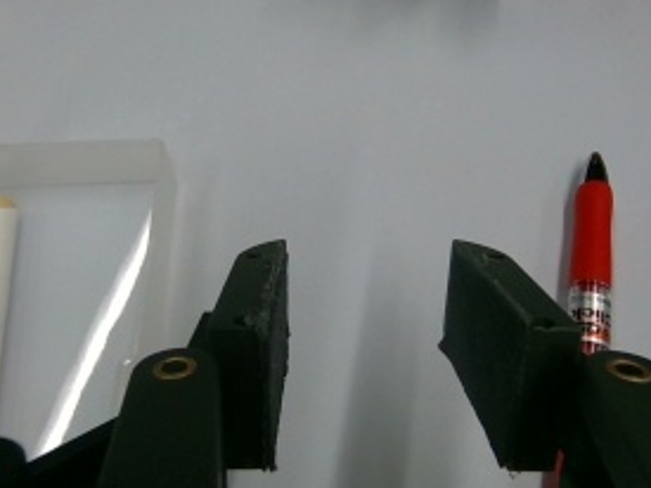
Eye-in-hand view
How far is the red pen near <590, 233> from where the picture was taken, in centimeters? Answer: About 15.9 centimeters.
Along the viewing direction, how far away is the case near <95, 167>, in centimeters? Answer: About 17.6 centimeters.
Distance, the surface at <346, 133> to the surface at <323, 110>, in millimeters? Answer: About 15 millimeters.
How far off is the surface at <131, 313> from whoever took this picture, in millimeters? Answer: About 157 millimeters.
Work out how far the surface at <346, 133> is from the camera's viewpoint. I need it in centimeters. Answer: About 19.3 centimeters.
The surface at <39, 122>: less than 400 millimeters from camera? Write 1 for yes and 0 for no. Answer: 1
